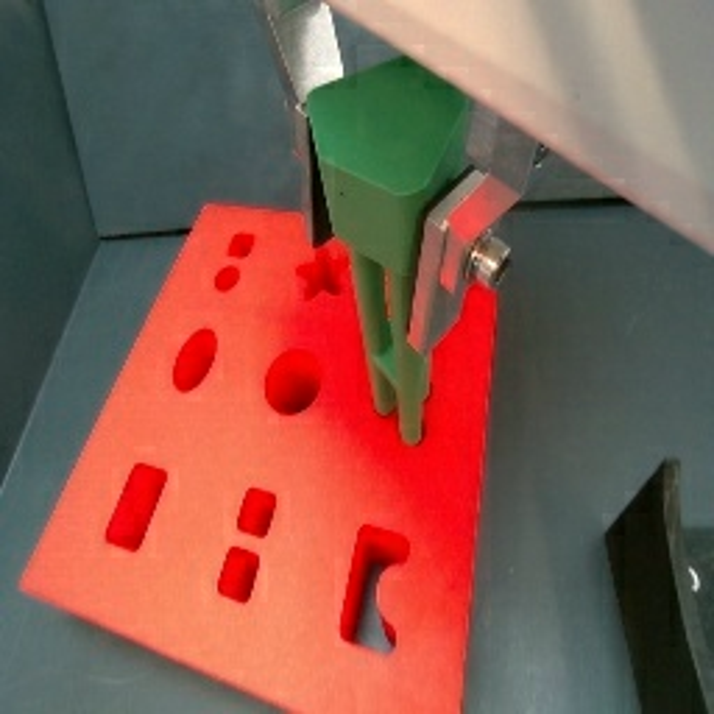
Question: What's the distance to the point at (336, 330) from the camera position?
Answer: About 10.9 inches

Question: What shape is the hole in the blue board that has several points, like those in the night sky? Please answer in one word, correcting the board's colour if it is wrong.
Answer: Red

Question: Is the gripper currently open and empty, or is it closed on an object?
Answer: The gripper is closed on an object.

Question: Estimate how far from the lens the red board near (168, 419) is.
Answer: About 10.4 inches

Question: distance from camera to the point at (416, 369)?
Answer: About 6.6 inches

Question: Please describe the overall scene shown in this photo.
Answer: A gripper with metallic fingers holds a green piece with slender prongs over a red board containing cut-outs of various shapes. The board rests on a grey surface with grey walls behind it. A dark object is partly visible at the right edge.

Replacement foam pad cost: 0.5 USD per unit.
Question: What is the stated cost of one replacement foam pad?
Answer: The stated cost of one replacement foam pad is 0.5 USD.

